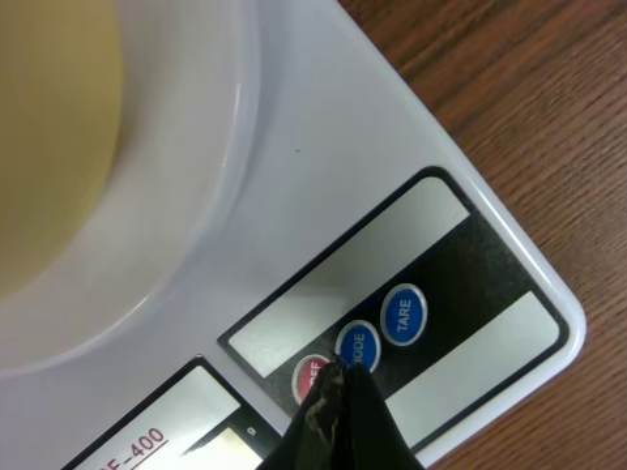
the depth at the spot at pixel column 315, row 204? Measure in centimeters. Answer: 9.9
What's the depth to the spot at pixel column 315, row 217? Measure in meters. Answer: 0.100
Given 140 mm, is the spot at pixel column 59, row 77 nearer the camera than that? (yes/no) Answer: Yes
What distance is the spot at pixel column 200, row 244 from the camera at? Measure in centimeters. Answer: 9.8
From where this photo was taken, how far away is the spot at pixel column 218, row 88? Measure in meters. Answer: 0.088
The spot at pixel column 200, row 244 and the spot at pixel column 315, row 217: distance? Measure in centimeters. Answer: 2.7
